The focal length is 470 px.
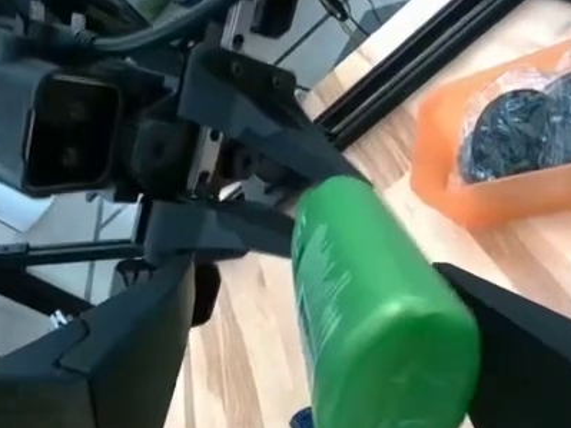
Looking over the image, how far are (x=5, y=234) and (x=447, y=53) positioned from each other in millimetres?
4046

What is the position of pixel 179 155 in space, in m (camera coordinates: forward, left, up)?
(0.203, 0.047, 0.026)

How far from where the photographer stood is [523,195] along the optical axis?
0.368m

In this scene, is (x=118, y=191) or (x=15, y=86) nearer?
(x=15, y=86)

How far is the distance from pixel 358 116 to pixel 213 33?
438 millimetres

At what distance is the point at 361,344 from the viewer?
80mm

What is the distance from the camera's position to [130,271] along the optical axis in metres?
0.208

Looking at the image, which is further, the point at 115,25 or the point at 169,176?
the point at 115,25

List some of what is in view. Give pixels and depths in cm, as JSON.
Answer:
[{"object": "orange bin", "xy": [554, 106], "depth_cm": 37.1}]

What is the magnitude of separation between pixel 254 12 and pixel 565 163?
11.02 inches

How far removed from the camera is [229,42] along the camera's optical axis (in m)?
0.194

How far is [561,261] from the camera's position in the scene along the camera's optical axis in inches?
14.30

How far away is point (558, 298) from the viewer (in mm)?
351

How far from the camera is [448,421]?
0.280 feet

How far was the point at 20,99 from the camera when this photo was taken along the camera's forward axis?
0.157 meters

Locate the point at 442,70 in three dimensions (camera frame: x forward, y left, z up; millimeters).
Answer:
(569, -191, 174)

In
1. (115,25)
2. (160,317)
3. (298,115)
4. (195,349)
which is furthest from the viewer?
(195,349)
